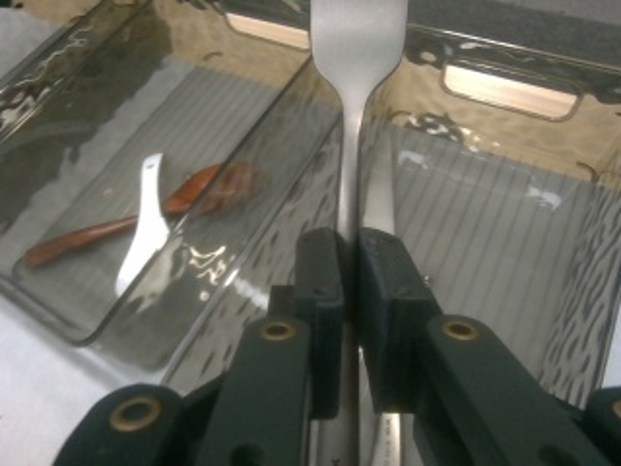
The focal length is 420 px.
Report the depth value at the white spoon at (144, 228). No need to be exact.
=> 29 centimeters
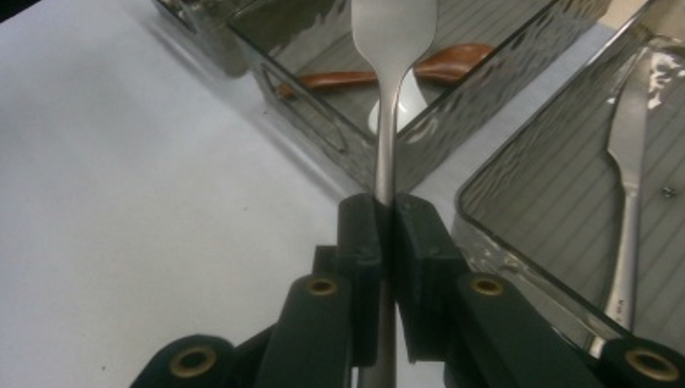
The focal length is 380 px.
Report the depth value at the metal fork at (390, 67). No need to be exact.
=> 9 centimeters
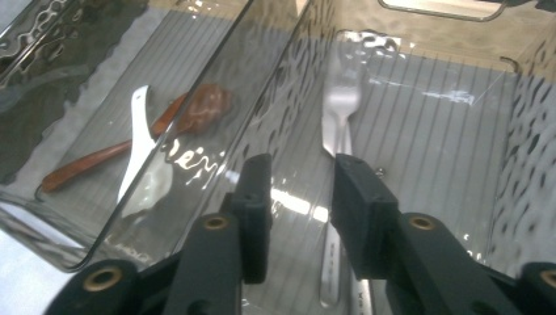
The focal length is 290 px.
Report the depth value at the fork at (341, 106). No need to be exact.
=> 23 centimeters
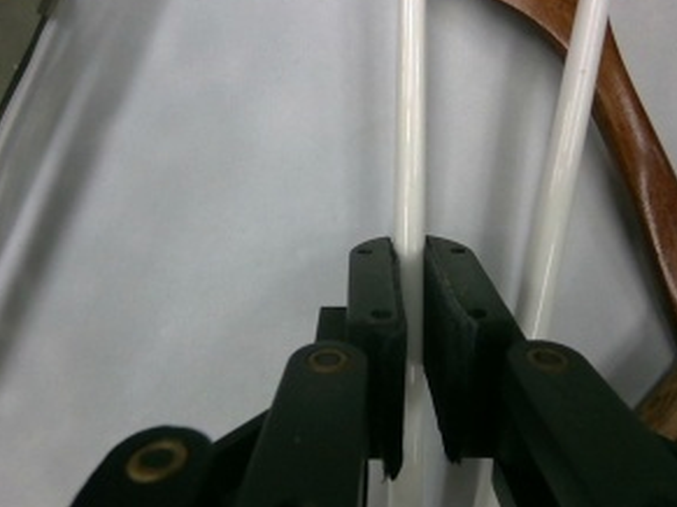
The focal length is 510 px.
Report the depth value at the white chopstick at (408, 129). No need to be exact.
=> 11 centimeters
